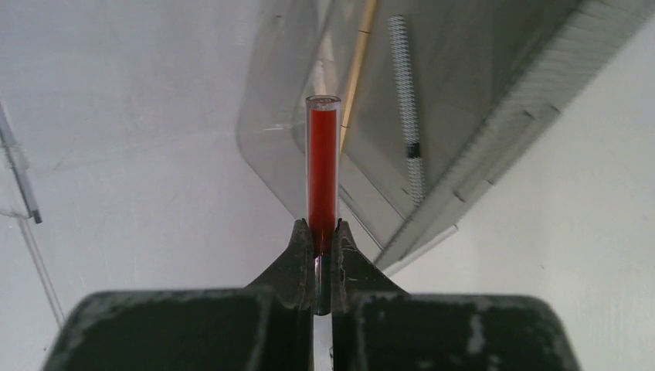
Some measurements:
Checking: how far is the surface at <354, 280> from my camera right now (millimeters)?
81 mm
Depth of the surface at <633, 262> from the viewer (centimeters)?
25.0 cm
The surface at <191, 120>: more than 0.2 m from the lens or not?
yes
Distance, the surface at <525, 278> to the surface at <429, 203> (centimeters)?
19.0 cm
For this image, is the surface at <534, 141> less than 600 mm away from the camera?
yes
